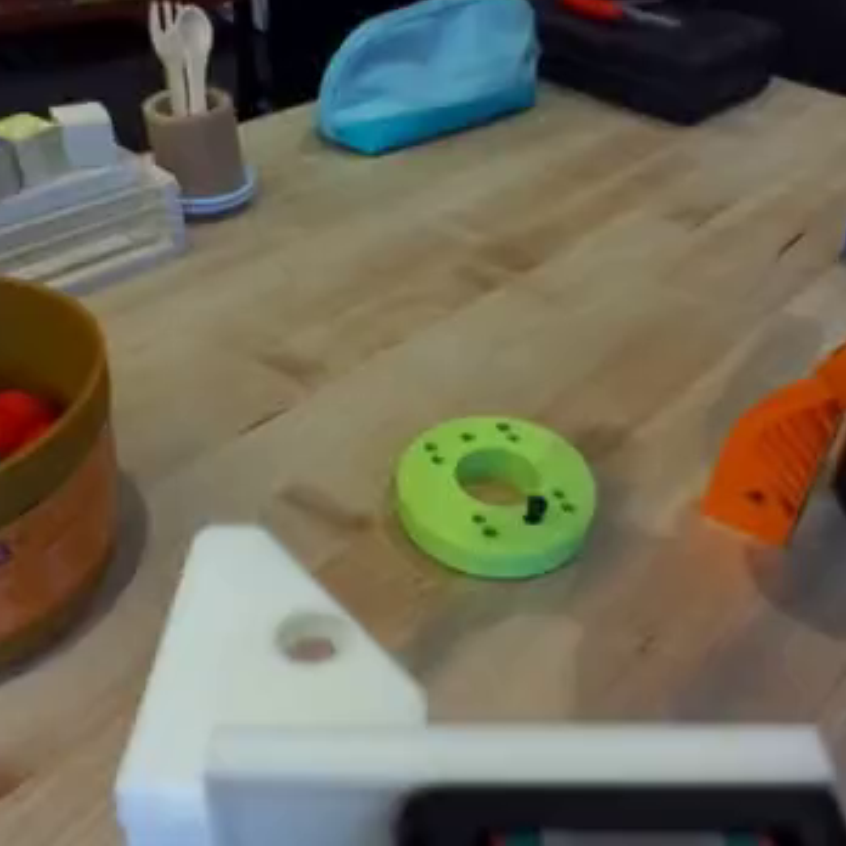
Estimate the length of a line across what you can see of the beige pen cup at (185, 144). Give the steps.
Real span ≈ 5.6 cm
Edge pixels: (154, 150), (238, 136)
Apparent span = sqrt((238 - 154)^2 + (150 - 136)^2) = 85 px
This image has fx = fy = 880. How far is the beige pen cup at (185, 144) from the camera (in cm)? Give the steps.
Depth = focal length * real span / apparent span = 880 * 5.6 / 85 = 58.0 cm
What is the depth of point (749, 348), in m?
0.516
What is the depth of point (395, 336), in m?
0.506
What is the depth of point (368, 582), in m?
0.365
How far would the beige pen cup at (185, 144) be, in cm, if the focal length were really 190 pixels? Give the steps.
Depth = focal length * real span / apparent span = 190 * 5.6 / 85 = 12.5 cm
